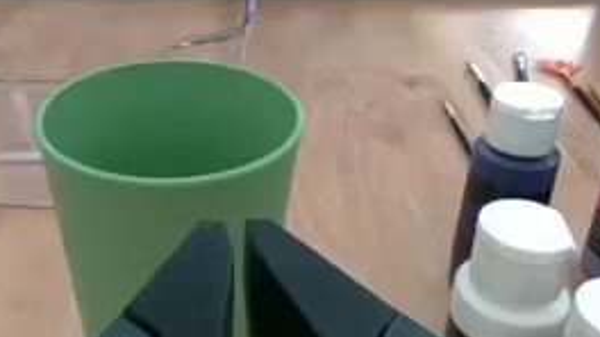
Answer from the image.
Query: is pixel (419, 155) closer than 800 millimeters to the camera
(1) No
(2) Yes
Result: (2)
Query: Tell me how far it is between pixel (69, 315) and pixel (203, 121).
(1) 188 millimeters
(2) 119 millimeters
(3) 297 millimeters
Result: (2)
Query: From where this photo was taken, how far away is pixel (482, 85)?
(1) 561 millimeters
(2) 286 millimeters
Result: (1)
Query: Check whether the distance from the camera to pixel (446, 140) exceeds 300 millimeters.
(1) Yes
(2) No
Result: (1)
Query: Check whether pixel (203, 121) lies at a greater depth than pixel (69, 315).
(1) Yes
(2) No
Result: (2)
